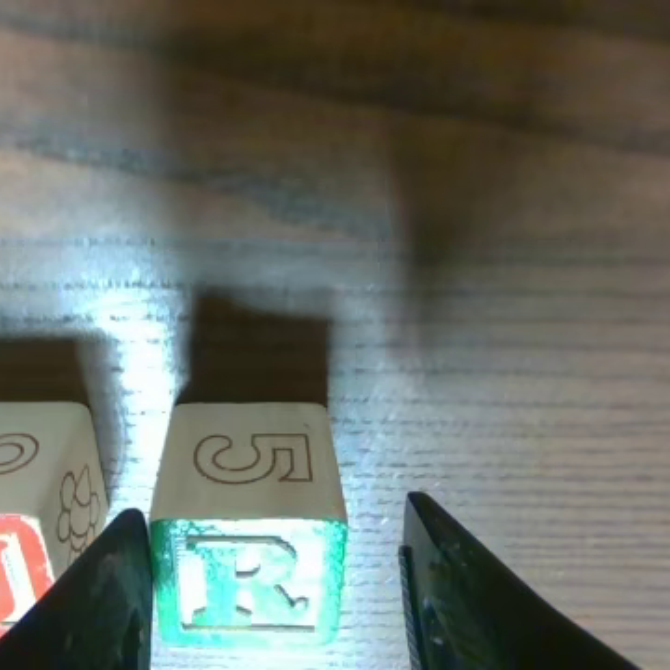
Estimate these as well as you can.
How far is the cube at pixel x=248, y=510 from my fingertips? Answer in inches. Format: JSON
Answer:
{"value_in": 0.4}
